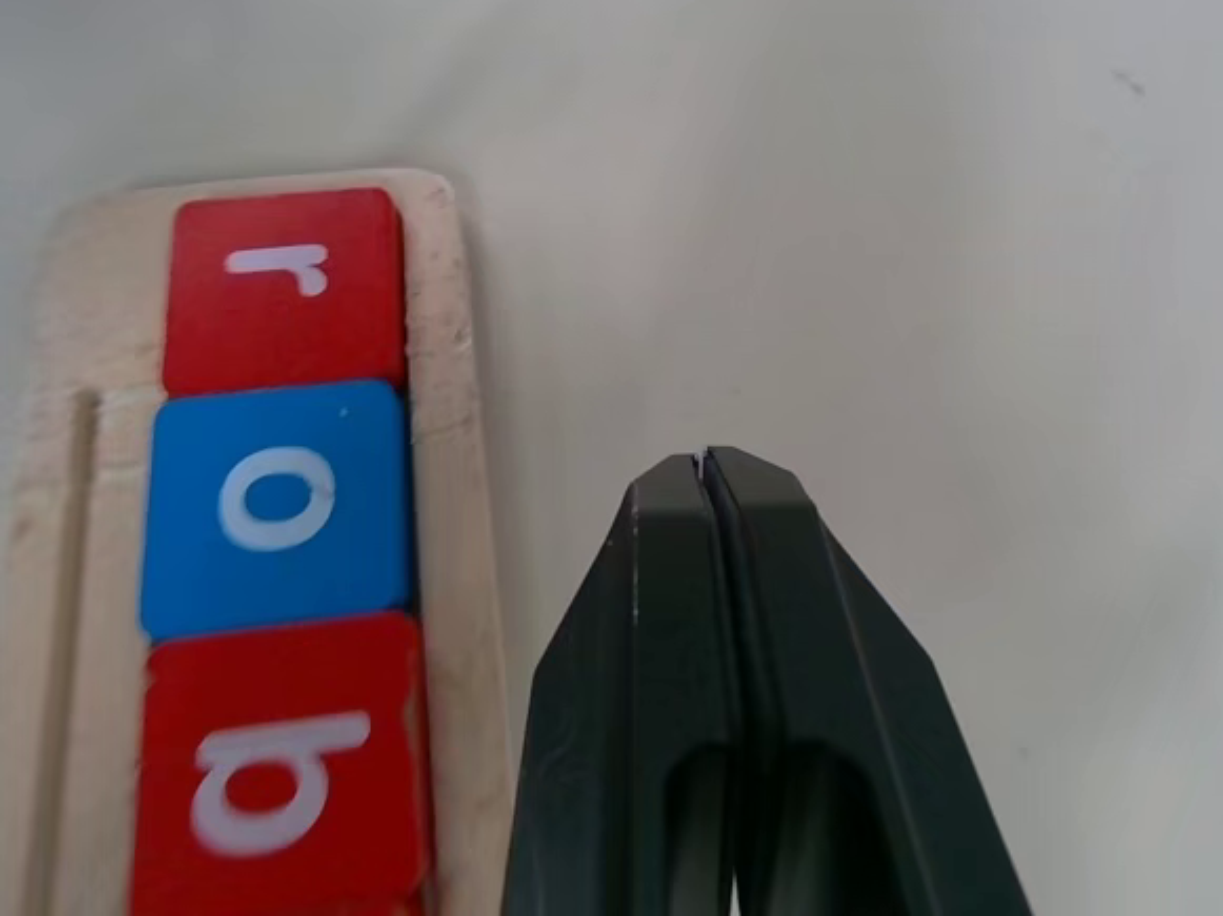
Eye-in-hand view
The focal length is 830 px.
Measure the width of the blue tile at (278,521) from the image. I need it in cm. ~3.1 cm.
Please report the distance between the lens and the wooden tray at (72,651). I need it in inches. ~3.8 in.
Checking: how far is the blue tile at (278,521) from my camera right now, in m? ~0.100 m.
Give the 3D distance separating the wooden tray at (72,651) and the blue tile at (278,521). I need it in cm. ~2.8 cm.
